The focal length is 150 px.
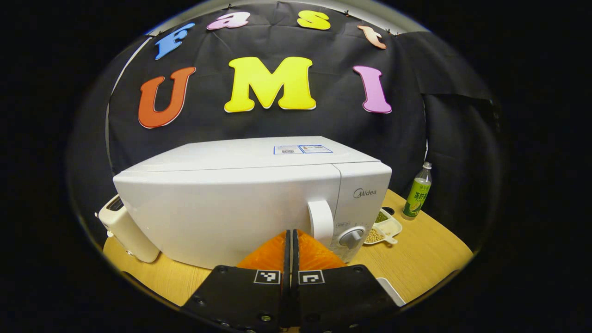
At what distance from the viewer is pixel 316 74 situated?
1.697 ft

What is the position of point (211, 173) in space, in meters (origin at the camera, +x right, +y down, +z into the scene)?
(-0.081, 0.005, 0.125)

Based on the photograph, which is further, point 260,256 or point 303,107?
point 303,107

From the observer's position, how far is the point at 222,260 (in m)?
0.164

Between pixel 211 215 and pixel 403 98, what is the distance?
889 mm

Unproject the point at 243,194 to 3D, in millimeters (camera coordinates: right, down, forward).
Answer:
(-47, 25, 124)

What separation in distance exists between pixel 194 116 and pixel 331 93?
576 mm

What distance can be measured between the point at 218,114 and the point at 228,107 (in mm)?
53

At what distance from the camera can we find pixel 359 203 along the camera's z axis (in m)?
0.152

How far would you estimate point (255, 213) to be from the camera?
0.440 ft

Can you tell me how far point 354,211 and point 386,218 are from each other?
0.313 m

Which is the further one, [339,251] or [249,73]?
[249,73]

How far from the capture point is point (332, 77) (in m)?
0.529

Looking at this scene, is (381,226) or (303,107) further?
(303,107)

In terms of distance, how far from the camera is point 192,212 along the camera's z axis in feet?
0.404

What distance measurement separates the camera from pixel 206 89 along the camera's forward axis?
432 millimetres

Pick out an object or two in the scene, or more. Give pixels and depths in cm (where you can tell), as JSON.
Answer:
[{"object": "door handle", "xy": [321, 222], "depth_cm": 12.5}, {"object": "white appliance", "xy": [127, 229]}, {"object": "round dial", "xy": [352, 237], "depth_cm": 16.7}, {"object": "microwave oven", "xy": [231, 203], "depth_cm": 12.6}]

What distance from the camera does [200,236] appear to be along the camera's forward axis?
13.8 cm
